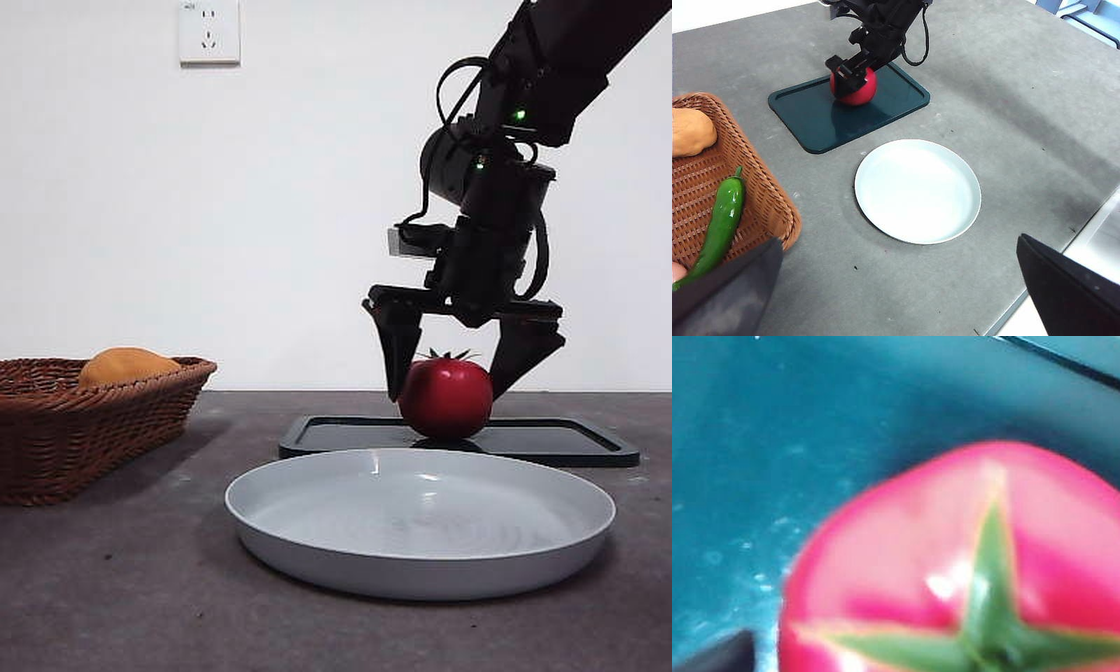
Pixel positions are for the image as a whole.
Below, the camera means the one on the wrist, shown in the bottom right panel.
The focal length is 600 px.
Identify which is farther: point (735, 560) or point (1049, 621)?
point (735, 560)

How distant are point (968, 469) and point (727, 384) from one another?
90 mm

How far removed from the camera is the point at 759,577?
6.35 inches

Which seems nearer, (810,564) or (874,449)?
(810,564)

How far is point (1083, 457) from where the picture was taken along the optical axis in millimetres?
146

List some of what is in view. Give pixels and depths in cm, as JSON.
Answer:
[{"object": "tray", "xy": [736, 447], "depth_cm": 16.3}, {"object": "tomato", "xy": [989, 650], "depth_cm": 8.5}]

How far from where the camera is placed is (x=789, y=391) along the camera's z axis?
0.161m

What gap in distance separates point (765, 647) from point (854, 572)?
0.076m

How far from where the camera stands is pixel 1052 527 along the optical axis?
0.090 meters

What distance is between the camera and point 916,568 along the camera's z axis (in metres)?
0.091

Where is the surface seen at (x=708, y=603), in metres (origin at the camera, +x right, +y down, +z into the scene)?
(-0.048, 0.025, 0.163)

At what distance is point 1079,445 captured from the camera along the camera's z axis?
147mm

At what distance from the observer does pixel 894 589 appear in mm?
91

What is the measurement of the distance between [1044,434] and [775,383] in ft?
0.232

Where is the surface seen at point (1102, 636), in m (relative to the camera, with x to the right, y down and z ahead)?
(0.029, 0.019, 0.084)

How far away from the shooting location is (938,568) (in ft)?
0.295

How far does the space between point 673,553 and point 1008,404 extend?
94mm
